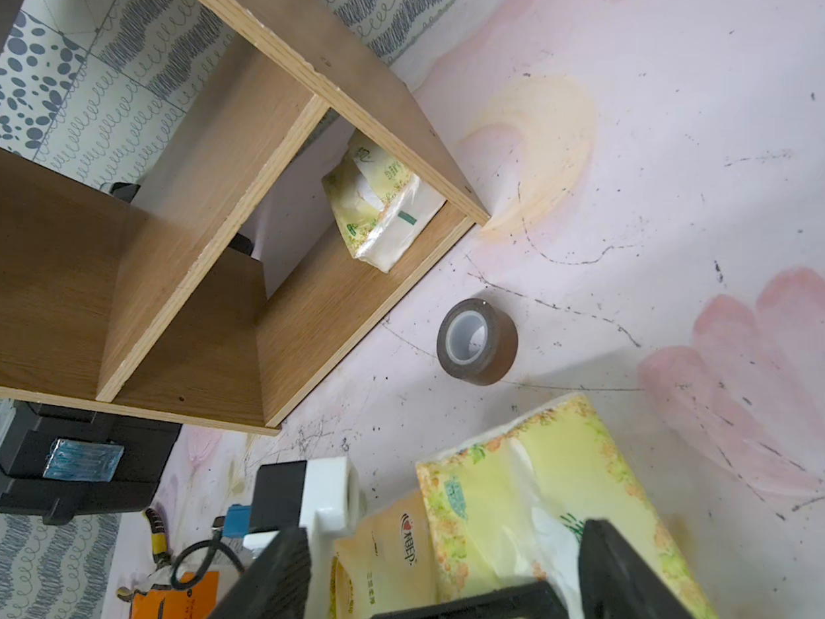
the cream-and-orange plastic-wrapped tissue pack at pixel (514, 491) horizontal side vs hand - Right.
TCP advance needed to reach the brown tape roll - 214 mm.
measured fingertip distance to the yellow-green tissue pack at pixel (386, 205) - 306 mm.
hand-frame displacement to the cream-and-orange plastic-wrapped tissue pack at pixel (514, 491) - 34 mm to the right, 81 mm down, 85 mm forward.
